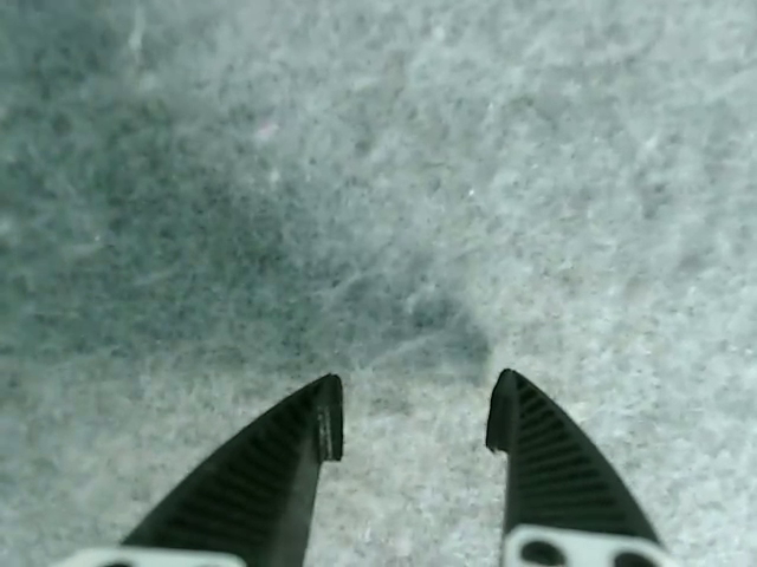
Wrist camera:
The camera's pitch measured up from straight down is 14 degrees.
